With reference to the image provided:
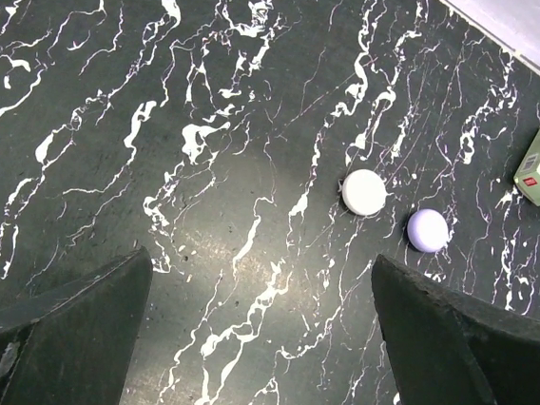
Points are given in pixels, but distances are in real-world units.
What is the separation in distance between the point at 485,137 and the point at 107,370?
1.739 ft

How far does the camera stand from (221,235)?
0.356 m

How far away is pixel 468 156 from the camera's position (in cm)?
48.1

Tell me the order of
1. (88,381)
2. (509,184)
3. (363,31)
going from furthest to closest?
(509,184)
(363,31)
(88,381)

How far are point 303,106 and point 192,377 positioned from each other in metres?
0.295

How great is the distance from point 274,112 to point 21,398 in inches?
14.13

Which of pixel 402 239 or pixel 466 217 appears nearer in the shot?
pixel 402 239

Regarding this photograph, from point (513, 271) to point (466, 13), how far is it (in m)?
0.357

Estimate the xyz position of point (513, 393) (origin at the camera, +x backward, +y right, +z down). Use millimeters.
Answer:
(-66, 44, 34)

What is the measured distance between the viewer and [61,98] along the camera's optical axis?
1.084 feet

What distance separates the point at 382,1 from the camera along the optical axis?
0.479 m

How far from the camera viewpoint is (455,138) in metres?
0.479

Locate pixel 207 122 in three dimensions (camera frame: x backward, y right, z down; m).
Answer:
(-0.372, -0.062, -0.079)

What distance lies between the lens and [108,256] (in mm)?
320

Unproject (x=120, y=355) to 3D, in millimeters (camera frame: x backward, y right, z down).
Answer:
(-118, -49, 50)

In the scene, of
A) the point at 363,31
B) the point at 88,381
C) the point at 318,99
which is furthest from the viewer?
the point at 363,31

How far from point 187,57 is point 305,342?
12.14 inches

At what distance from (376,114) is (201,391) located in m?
0.351

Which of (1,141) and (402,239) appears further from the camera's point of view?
(402,239)

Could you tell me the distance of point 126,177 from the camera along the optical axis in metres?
0.337

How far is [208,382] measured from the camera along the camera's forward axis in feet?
1.078

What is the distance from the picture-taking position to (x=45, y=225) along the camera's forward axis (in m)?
0.308

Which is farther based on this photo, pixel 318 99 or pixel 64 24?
pixel 318 99
